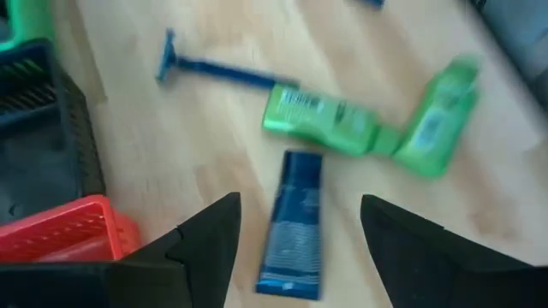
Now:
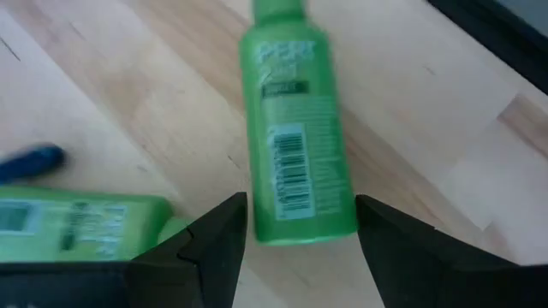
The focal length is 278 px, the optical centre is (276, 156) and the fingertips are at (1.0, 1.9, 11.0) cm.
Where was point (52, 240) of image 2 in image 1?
[332, 114]
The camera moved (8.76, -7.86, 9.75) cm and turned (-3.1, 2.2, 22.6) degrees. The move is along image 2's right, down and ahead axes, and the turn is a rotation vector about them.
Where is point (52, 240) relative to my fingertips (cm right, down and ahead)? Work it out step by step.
In image 1: (332, 114)
Lens distortion: small
Without the rotation = (332, 114) rotated by (3.1, -2.2, -22.6) degrees = (298, 83)
Shift in x = 298 - 52 = 246 px
Pixels from centre = 298 - 276 = 22 px
Depth = (focal length * move right - pixels from centre * move ahead) / shift = (278 * 8.76 - 22 * 9.75) / 246 = (2435.28 - 214.5) / 246 = 2220.78 / 246 = 9.0 cm
Right of the camera = (x - centre x) * depth / focal length = (52 - 276) * 9.0 / 278 = -7.3 cm
Down from the camera = (y - centre y) * depth / focal length = (240 - 156) * 9.0 / 278 = 2.7 cm
From the fingertips = (right, down, depth) - fingertips = (-7.3, 2.7, 9.0) - (1.0, 1.9, 11.0) = (-8.3, 0.8, -2.0) cm
Would the fingertips close on that exact spot? no
